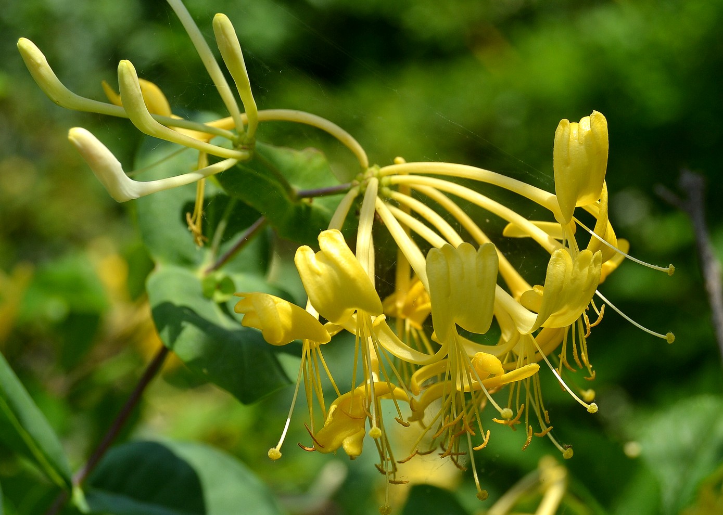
Work out which of the flower petal near (x=579, y=162) and the broad green leaf near (x=213, y=333) is closer to the camera.
A) the broad green leaf
B) the flower petal

B

What's the flower petal near (x=579, y=162)'s width?

7 millimeters

How far is the flower petal near (x=579, y=162) located from the broad green leaf near (x=213, y=333)?
A) 60 millimeters
B) 127 millimeters
C) 271 millimeters
D) 28 millimeters

A

